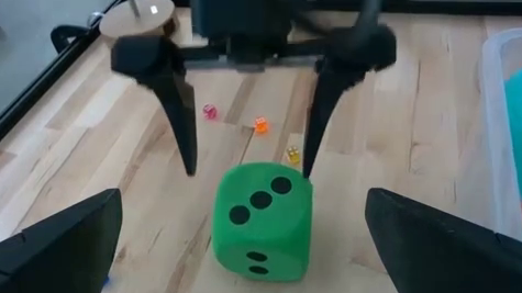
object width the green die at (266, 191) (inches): 3
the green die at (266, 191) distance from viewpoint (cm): 29
